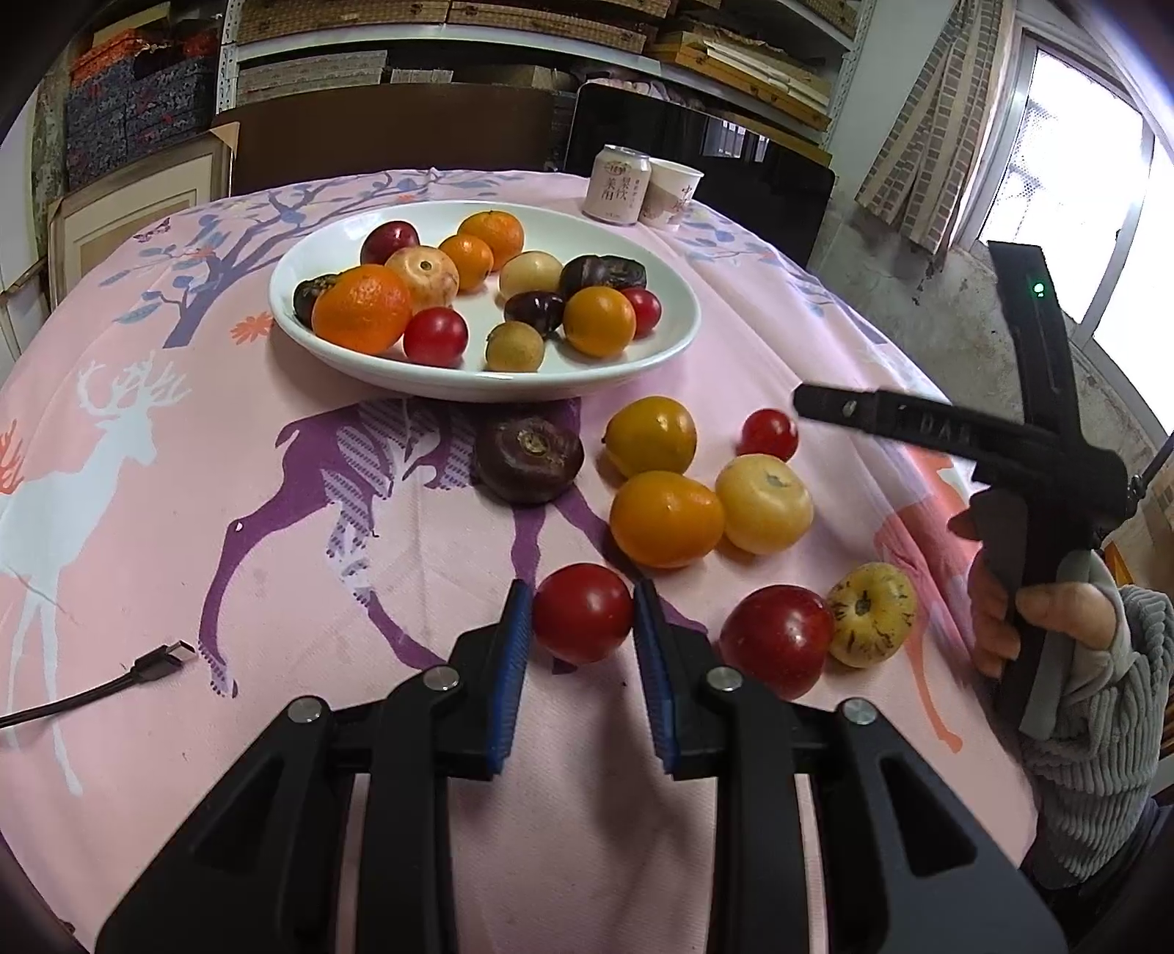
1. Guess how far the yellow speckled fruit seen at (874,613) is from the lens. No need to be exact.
approx. 13 cm
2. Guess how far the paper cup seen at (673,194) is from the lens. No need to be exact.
approx. 44 cm
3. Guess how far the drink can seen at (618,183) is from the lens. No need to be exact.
approx. 41 cm
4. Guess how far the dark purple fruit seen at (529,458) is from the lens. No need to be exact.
approx. 16 cm
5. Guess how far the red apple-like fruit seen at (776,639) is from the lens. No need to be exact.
approx. 12 cm
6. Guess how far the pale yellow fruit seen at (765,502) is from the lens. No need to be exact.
approx. 16 cm
